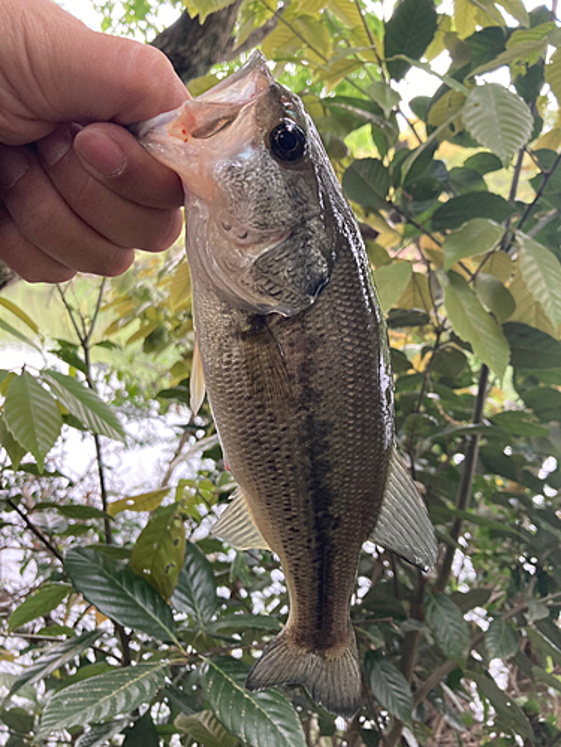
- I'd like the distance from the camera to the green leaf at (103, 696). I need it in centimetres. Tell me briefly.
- Somewhere near 37.5 cm.
